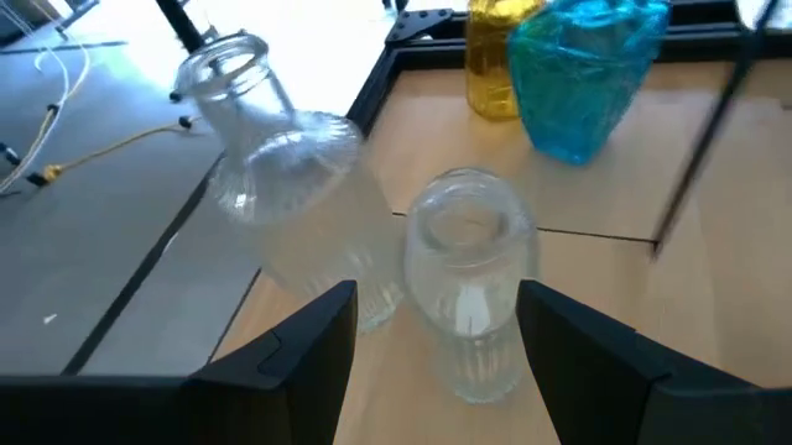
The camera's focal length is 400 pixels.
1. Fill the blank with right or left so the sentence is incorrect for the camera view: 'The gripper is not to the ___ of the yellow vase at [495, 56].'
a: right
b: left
b
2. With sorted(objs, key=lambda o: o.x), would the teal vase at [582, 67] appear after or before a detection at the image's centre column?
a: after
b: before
a
